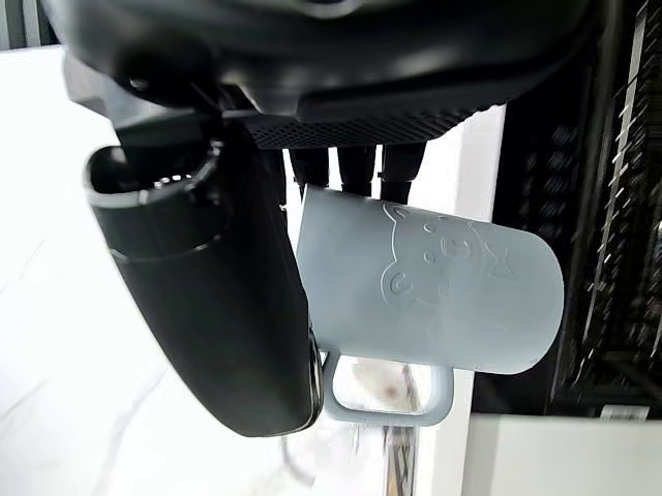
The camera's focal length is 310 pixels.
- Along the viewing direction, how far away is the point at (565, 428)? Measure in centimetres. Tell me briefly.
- The point at (565, 428) sits 37.1 centimetres from the camera.
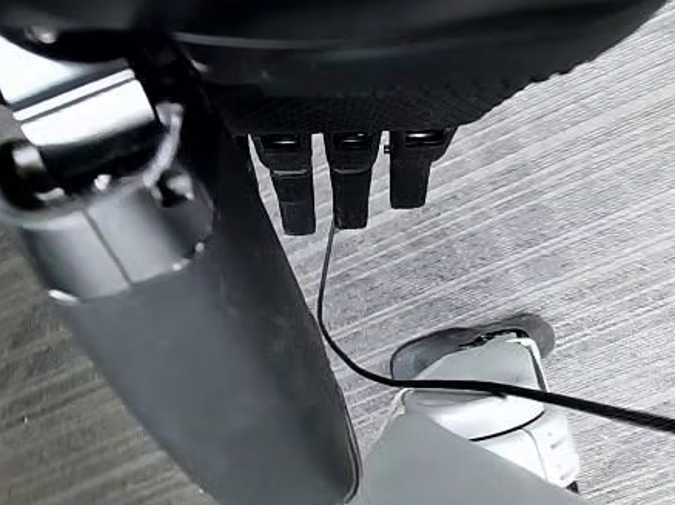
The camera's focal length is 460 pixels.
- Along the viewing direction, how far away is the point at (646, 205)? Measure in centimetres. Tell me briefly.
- The point at (646, 205) sits 56.3 centimetres from the camera.
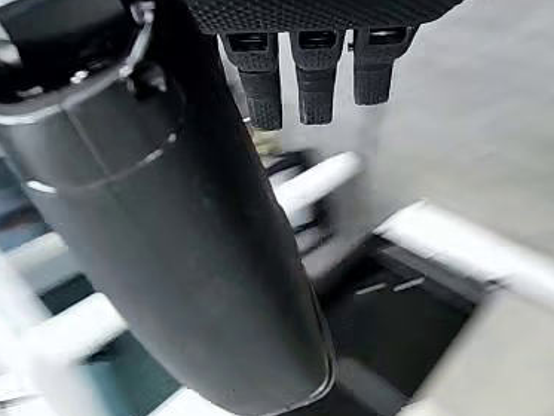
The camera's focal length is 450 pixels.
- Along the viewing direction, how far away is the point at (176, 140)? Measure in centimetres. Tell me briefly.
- The point at (176, 140) sits 6.0 centimetres from the camera.
